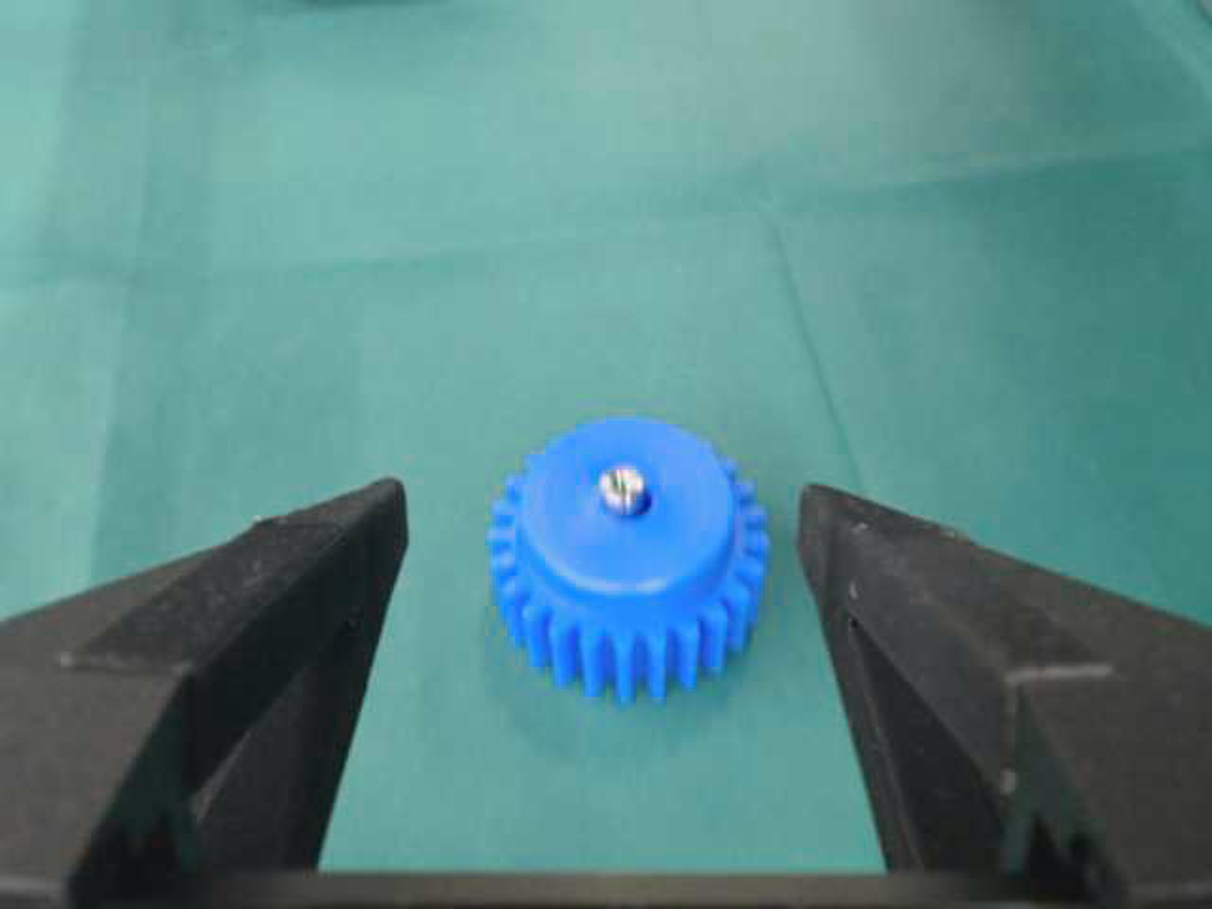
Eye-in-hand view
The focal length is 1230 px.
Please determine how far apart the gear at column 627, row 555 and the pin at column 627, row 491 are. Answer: Roughly 18 millimeters in a straight line.
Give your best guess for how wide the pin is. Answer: About 13 millimeters.
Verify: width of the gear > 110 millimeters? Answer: No.
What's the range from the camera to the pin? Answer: The camera is 331 millimeters from the pin.
